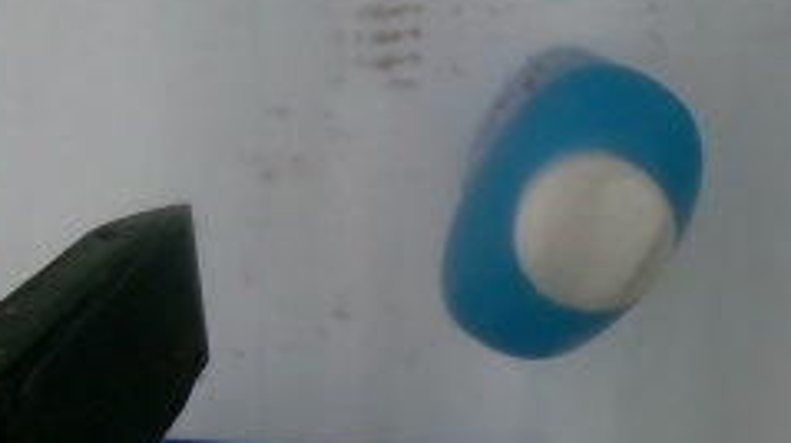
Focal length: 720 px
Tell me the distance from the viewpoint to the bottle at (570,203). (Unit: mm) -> It's about 145 mm away.
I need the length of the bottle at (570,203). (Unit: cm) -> 7.9 cm or so.
